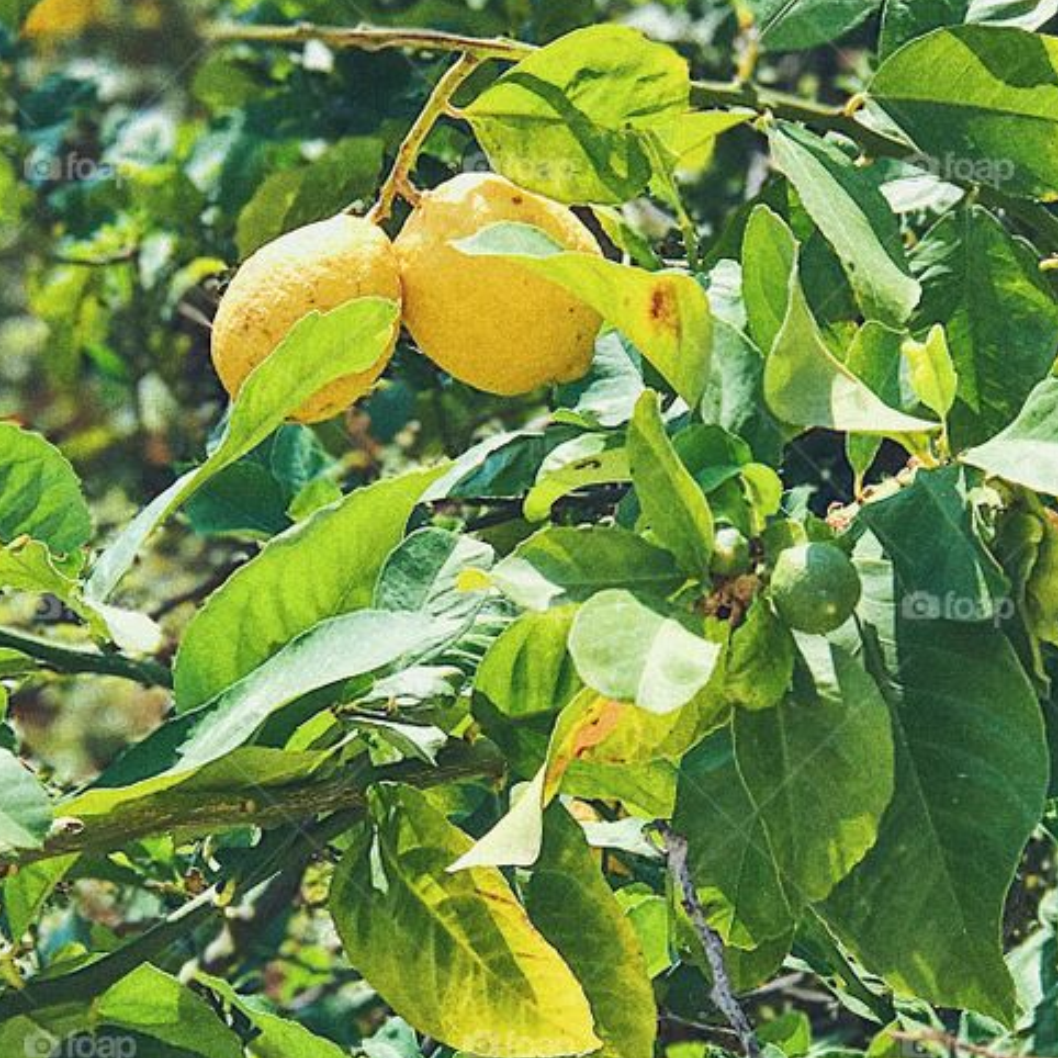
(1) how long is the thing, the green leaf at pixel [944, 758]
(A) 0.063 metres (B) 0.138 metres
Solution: (B)
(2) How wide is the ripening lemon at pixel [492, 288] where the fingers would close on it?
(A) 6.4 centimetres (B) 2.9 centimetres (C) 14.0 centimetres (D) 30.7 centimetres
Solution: (A)
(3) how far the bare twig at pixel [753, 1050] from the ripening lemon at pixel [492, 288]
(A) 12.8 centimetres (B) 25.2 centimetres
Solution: (B)
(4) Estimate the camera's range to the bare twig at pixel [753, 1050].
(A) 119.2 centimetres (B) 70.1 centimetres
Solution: (A)
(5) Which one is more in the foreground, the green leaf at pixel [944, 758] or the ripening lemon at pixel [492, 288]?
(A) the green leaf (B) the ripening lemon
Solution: (A)
